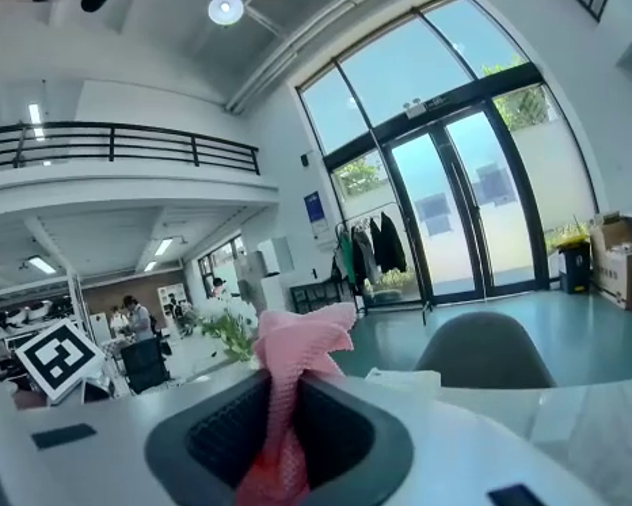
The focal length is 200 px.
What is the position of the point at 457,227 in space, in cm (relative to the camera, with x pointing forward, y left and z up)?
(257.5, -193.2, 37.2)

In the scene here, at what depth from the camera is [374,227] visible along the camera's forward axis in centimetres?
277.1

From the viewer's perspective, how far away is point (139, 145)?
2080 millimetres

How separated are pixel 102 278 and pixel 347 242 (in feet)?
22.31

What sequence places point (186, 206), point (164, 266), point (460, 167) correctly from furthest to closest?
point (164, 266), point (186, 206), point (460, 167)

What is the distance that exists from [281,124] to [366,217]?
2.51 metres

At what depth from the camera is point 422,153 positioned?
270.9 centimetres

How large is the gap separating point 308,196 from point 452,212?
222.4 cm

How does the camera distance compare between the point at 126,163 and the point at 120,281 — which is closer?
the point at 126,163

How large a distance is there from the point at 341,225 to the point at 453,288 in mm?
1902

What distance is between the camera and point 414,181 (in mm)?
2832

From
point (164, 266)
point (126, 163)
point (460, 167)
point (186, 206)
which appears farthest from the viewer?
point (164, 266)

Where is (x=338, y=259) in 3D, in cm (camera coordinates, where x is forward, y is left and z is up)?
(308.5, -33.8, -10.0)

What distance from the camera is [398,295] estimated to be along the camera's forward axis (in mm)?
3207

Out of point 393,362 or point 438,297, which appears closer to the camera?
point 393,362

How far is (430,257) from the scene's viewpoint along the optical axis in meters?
2.82

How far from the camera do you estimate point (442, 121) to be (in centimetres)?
244.4

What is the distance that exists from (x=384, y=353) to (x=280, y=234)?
286.9 cm

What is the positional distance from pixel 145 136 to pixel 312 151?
2.68 meters

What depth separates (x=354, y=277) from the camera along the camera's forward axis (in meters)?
2.83

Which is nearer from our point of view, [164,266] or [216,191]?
[216,191]

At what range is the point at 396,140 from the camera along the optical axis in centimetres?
285.4

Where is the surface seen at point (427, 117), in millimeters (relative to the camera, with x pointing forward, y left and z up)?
(2514, -1617, 1907)
